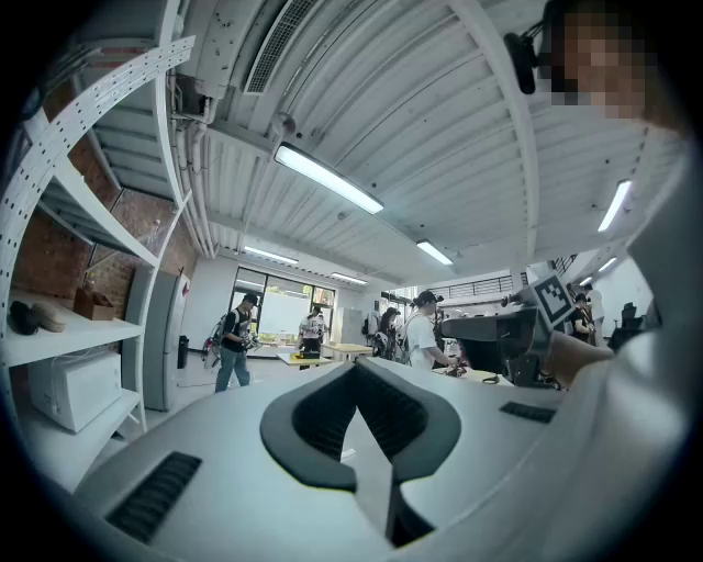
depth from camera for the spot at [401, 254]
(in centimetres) ~359.6 cm
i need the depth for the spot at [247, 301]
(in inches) ~76.5 in
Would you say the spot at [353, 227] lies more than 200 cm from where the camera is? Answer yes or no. yes
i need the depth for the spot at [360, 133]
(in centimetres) ~122.7 cm
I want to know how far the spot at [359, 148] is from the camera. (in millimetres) ~1390 mm
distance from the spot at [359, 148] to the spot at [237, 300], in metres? ~4.692 m
